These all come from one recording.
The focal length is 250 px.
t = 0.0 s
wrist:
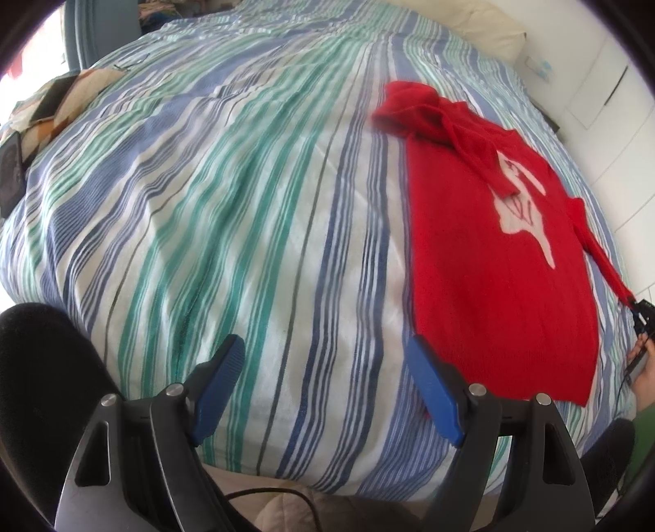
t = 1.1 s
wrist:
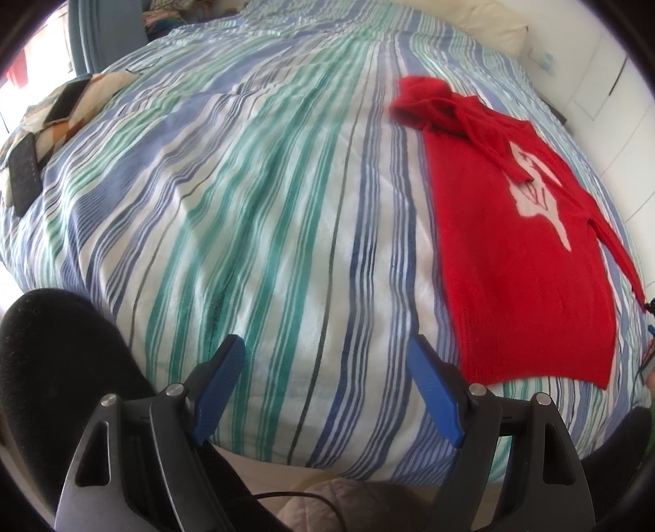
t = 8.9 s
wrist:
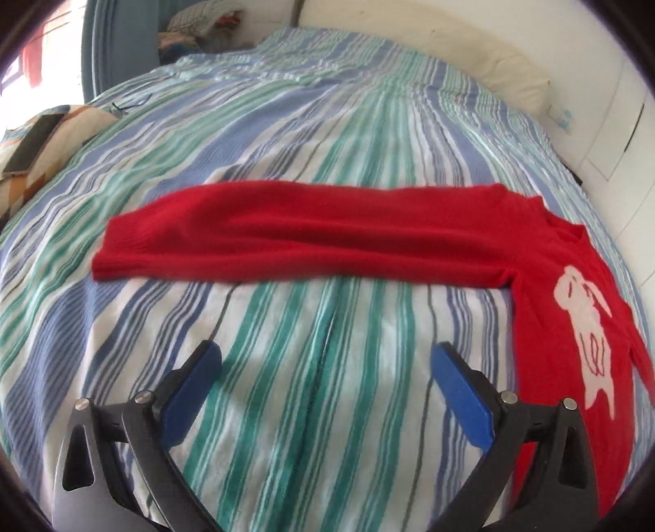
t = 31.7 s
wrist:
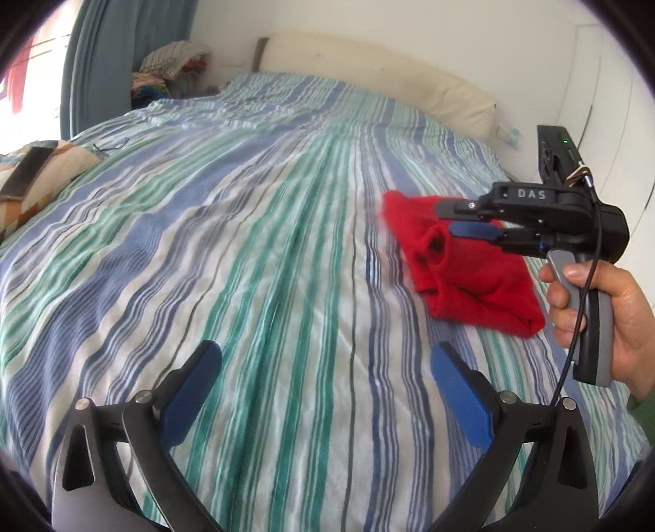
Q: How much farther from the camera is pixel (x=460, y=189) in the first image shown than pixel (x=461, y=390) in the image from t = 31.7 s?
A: 143 mm
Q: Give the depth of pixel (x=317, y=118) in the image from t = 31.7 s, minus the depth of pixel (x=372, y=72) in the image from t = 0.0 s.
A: 517 mm
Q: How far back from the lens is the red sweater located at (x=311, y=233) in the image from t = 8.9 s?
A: Roughly 155 mm
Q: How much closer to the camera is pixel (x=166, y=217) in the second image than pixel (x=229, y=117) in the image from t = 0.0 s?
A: 68 mm
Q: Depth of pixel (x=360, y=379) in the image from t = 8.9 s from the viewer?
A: Roughly 113 mm
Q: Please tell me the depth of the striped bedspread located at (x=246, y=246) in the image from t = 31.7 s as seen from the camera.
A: Roughly 231 mm
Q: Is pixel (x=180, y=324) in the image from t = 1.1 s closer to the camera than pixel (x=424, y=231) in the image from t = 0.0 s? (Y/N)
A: Y
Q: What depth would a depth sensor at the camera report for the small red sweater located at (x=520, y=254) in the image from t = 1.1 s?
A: Roughly 174 mm
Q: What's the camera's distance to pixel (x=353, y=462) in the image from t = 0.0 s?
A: Roughly 118 mm
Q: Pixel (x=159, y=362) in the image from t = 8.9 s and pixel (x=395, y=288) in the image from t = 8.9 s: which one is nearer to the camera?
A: Pixel (x=159, y=362) in the image from t = 8.9 s
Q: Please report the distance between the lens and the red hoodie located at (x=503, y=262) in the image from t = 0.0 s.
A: Roughly 187 mm
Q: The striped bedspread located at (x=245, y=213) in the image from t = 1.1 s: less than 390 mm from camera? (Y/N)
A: Y
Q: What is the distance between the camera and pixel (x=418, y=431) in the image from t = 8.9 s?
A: Roughly 100 mm
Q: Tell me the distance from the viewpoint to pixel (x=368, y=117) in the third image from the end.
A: Roughly 242 mm
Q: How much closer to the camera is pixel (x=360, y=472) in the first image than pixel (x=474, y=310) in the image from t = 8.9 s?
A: 34 mm
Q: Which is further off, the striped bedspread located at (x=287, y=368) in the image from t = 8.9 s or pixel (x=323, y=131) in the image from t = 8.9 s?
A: Pixel (x=323, y=131) in the image from t = 8.9 s
